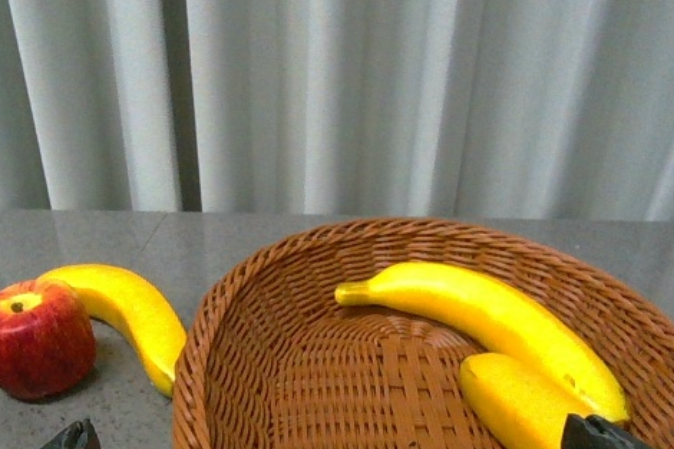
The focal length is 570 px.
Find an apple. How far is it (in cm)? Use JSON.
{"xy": [30, 332], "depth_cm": 32.2}
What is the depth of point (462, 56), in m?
0.547
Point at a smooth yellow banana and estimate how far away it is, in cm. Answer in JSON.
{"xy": [461, 297], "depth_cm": 36.5}
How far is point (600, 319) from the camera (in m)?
0.331
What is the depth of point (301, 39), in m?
0.558
